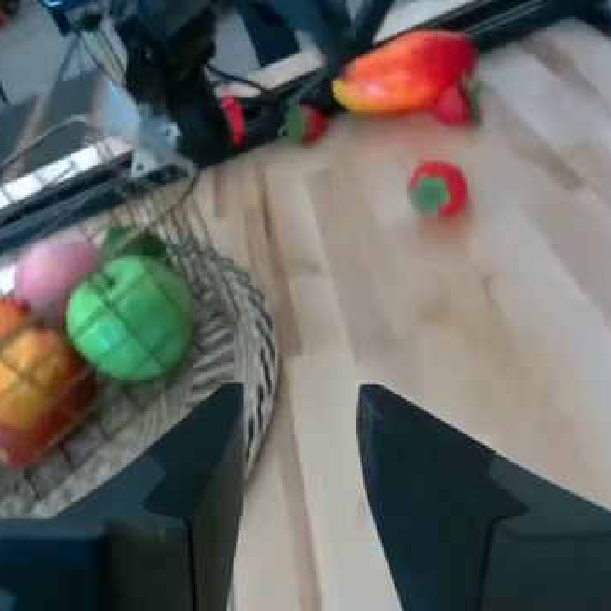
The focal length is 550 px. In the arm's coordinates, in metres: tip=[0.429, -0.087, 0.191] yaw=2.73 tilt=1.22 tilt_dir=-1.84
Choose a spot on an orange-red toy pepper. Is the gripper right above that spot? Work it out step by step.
Orange-red toy pepper: at (404, 72)
Spot straight below the gripper: below the picture
Gap right in the picture ≈ 0.084 m
Gap up in the picture ≈ 0.407 m
Picture right, in the arm's axes = (cos(yaw), sin(yaw)) = (cos(2.73), sin(2.73)) = (-0.916, 0.400)
Picture up, in the arm's axes = (-sin(yaw), cos(yaw)) = (-0.400, -0.916)
Move = gap right × picture right + gap up × picture up = 0.084 × (-0.916, 0.400) + 0.407 × (-0.400, -0.916) = (-0.240, -0.339) m
Target = tip + move = (0.429, -0.087) + (-0.240, -0.339) = (0.189, -0.426) m
Length of the move = √((-0.240)² + (-0.339)²) = 0.415 m
Lined up (within 0.02 m)? 0.415 ≥ 0.02, so no
